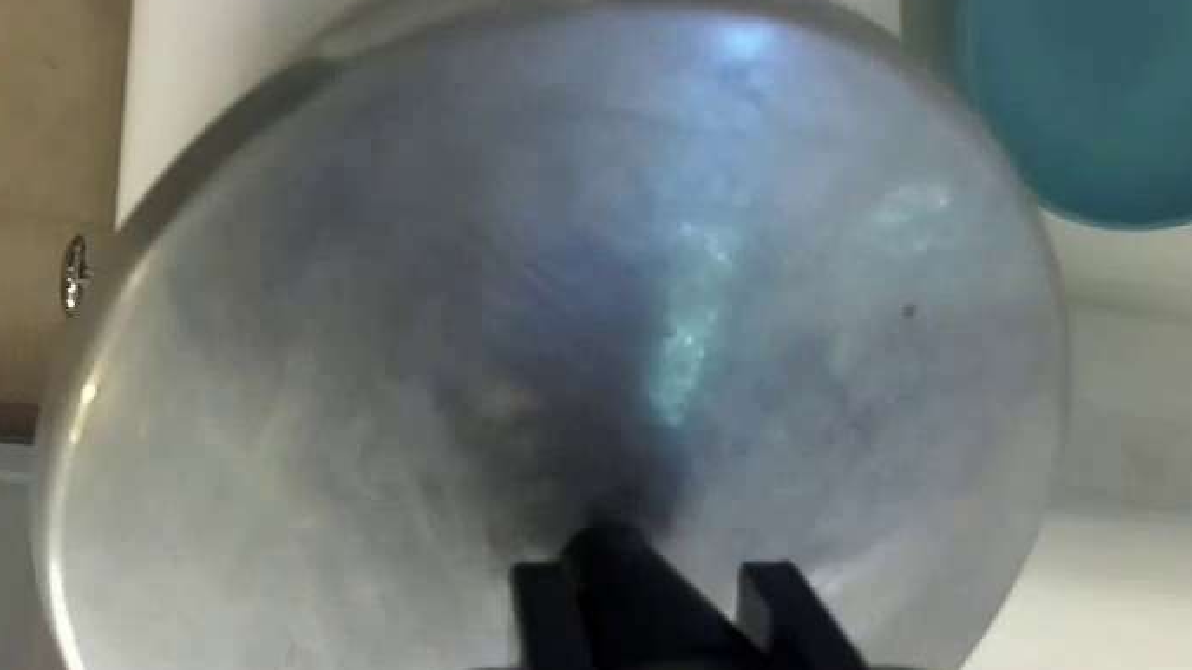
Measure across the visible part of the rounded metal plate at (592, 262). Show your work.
Actual size ≈ 13.2 cm
Edges: (42, 438), (1053, 265)
Apparent size = √((1053 - 42)² + (438 - 265)²) = 1026 px
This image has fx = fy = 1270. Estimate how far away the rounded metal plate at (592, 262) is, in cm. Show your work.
Distance = focal length × actual size / apparent size = 1270 × 13.2 / 1026 = 16.3 cm
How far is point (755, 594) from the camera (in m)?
0.163
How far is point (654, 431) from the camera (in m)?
0.168
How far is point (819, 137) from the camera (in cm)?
14.9
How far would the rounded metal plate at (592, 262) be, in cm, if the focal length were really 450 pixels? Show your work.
Distance = focal length × actual size / apparent size = 450 × 13.2 / 1026 = 5.8 cm
